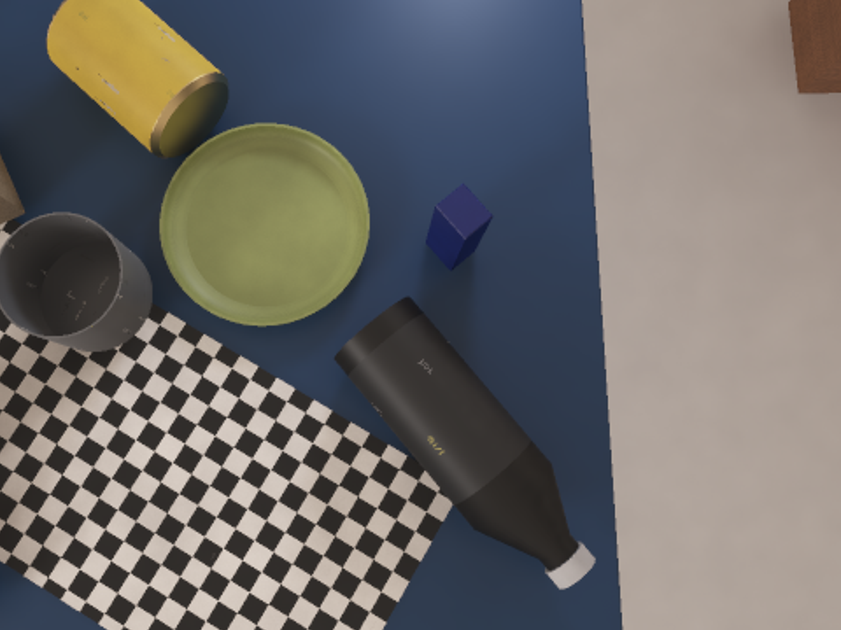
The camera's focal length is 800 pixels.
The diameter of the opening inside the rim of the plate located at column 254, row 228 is 0.145 metres.
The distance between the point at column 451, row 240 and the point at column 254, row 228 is 0.150 metres.
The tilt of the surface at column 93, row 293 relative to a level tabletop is 0°.
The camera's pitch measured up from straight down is 10°.
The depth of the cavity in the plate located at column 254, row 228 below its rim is 0.013 metres.
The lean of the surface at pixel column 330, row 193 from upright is 88°.
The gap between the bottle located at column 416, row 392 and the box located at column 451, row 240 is 0.041 metres.
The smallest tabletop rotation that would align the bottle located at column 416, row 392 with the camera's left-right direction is 50°.
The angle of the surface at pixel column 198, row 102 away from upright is 0°.
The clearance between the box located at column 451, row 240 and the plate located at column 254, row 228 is 0.041 metres.
